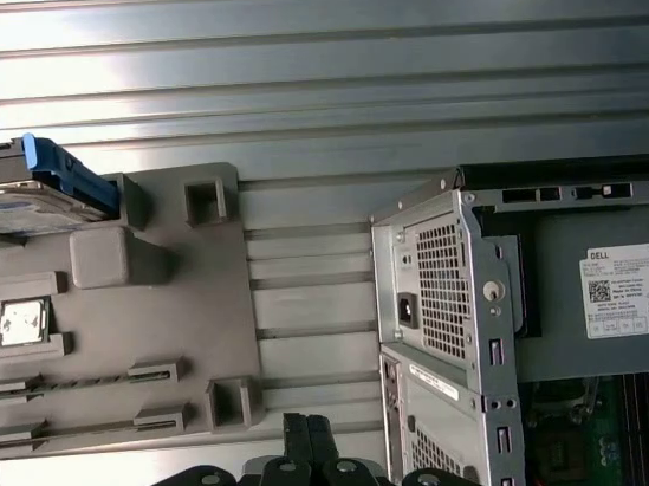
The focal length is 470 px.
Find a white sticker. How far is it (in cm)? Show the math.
Pixel: (614, 272)
Edges: (613, 248), (621, 335)
Apparent span = √((621 − 613)² + (335 − 248)²) = 87 px
True span ≈ 4.2 cm
Distance = focal length × true span ÷ apparent span = 470 × 4.2 ÷ 87 = 22.7 cm
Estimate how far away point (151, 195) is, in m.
0.37
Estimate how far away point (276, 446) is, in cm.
37.0
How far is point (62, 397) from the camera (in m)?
0.36
